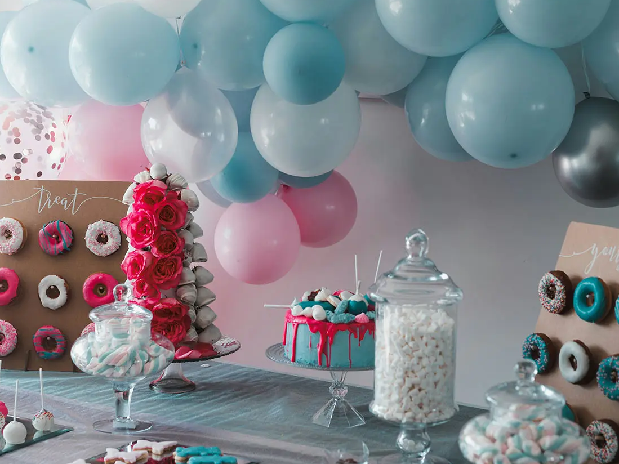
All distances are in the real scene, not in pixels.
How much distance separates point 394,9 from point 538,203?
79 centimetres

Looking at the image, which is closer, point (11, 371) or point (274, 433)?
point (274, 433)

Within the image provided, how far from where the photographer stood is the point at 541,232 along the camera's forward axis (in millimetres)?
2321

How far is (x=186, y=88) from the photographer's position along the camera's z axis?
79.7 inches

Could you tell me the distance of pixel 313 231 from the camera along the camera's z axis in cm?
237

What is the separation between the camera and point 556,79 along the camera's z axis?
171cm

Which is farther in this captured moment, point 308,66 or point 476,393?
point 476,393

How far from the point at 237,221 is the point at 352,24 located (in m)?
0.60

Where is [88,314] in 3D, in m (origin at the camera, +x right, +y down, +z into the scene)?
(-0.53, 0.20, 2.17)

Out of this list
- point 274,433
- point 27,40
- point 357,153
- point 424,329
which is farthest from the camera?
point 357,153

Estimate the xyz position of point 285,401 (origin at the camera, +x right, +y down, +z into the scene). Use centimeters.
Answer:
(-5, 37, 199)

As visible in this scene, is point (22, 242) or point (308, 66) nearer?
point (308, 66)

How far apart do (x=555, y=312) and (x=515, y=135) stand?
0.34 metres

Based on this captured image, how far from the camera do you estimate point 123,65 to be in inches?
75.4

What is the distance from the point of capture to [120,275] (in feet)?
7.06

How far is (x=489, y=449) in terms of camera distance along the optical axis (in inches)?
49.6

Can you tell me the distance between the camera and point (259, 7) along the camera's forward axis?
196 cm

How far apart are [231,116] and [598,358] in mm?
967

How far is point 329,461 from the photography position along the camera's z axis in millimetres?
1385

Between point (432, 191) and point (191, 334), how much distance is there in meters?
0.84

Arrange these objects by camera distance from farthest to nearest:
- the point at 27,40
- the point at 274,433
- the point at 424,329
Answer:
the point at 27,40 → the point at 274,433 → the point at 424,329

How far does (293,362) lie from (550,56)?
2.54ft

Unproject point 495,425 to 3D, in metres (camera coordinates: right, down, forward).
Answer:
(0.26, 0.28, 1.29)
